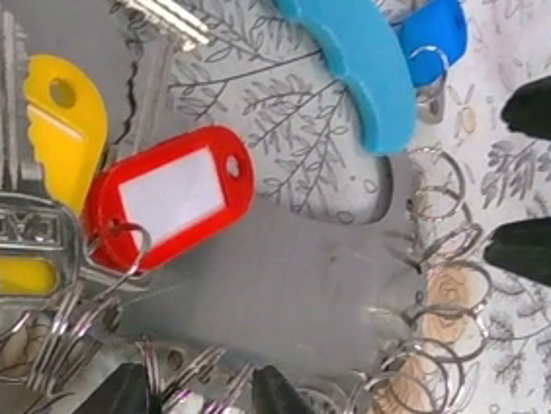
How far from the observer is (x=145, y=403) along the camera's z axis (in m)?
0.141

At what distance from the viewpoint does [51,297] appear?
12.7 cm

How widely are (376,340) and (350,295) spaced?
0.017 meters

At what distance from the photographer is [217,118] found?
181mm

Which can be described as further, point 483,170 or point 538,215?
point 538,215

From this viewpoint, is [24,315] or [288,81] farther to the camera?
[288,81]

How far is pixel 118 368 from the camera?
0.139 m

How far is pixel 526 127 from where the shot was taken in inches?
6.99

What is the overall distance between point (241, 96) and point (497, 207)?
0.432 ft

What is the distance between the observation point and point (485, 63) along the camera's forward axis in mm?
284

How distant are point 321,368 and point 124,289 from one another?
0.071 meters

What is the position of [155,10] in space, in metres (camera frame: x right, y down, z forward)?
(-0.026, -0.042, 0.166)

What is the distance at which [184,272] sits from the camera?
6.65 inches

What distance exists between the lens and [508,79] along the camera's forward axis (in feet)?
0.974

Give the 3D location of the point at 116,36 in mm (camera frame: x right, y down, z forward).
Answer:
(-33, -35, 160)

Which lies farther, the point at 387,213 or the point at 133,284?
the point at 387,213

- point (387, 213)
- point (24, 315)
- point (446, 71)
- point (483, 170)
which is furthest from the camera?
point (483, 170)

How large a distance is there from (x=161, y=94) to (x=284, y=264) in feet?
0.183

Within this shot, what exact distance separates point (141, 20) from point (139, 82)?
0.050 feet

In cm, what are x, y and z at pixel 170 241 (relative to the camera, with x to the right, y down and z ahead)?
(-2.1, 0.7, 15.4)

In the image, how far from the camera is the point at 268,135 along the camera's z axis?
194 mm

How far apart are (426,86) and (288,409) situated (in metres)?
0.160

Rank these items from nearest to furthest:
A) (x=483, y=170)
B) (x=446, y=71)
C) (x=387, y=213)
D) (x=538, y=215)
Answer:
(x=387, y=213), (x=446, y=71), (x=483, y=170), (x=538, y=215)
